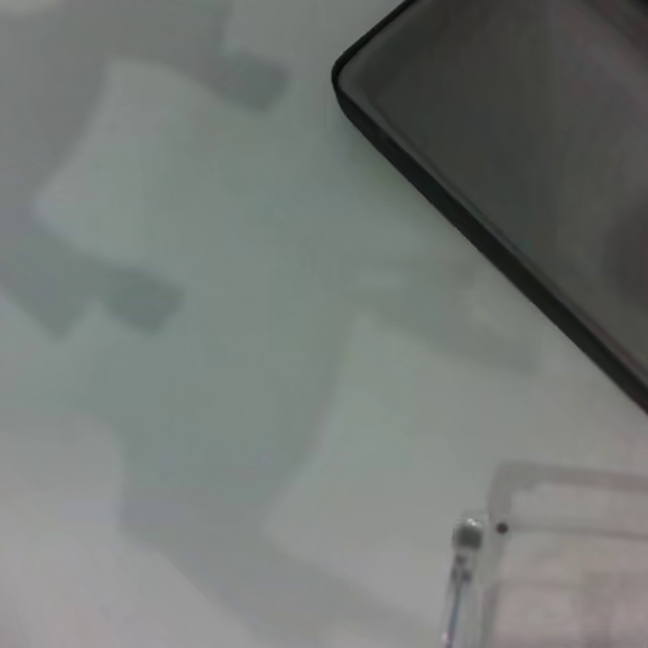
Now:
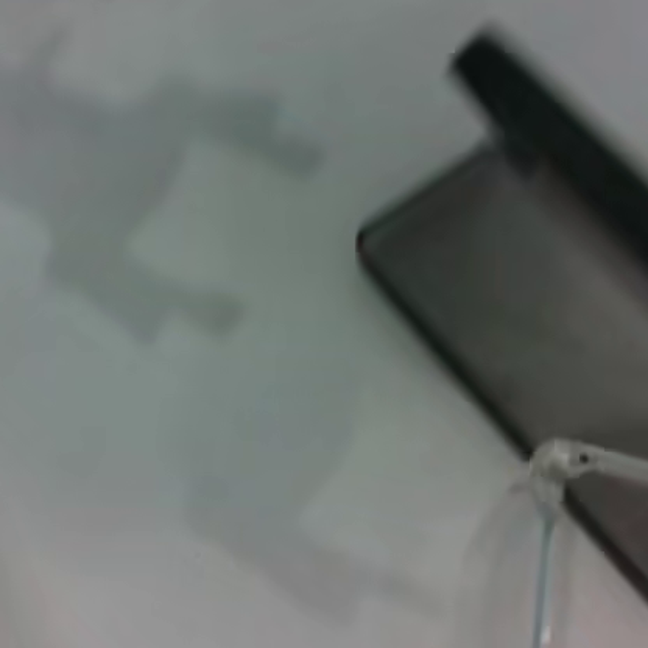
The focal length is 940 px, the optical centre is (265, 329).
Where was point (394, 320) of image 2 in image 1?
[392, 174]
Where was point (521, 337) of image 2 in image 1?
[557, 176]
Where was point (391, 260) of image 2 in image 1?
[380, 96]
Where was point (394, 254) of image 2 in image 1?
[383, 87]
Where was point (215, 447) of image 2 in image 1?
[185, 363]
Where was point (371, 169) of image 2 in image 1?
out of view
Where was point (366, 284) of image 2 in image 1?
[352, 131]
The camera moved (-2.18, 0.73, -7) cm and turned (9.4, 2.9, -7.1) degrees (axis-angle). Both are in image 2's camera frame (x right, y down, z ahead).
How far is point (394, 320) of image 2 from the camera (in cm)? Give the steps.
Match in image 1: (392, 174)
Lens distortion: small
With the camera's turn undone = (392, 174) rotated by (-9.4, -2.9, 7.1) degrees = (351, 343)
Parallax in x = 351 - 394 = -43 px
Pixels from centre = 351 - 265 = 86 px
Depth = (focal length * move right - pixels from centre * move ahead) / parallax = (940 * (-2.18) - 86 * (-7)) / (-43) = (-2049.2 - (-602)) / (-43) = -1447.2 / (-43) = 33.7 cm
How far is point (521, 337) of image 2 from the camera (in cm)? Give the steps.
Match in image 1: (557, 176)
Lens distortion: small
With the camera's turn undone = (557, 176) rotated by (-9.4, -2.9, 7.1) degrees = (510, 366)
Parallax in y = 366 - 337 = 29 px
Pixels from centre = 366 - 329 = 37 px
Depth = (focal length * move down - pixels from centre * move ahead) / parallax = (940 * 0.73 - 37 * (-7)) / 29 = (686.2 - (-259)) / 29 = 945.2 / 29 = 32.6 cm
